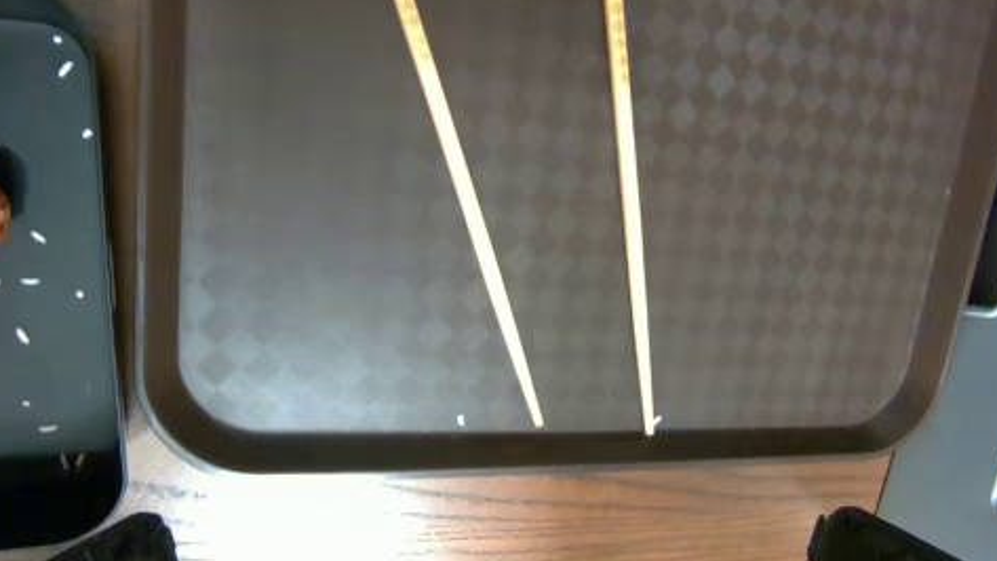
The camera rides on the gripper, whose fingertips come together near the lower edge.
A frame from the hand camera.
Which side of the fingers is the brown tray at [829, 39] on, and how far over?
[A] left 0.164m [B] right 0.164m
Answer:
[B]
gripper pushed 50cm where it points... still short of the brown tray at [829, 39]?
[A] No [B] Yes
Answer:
[A]
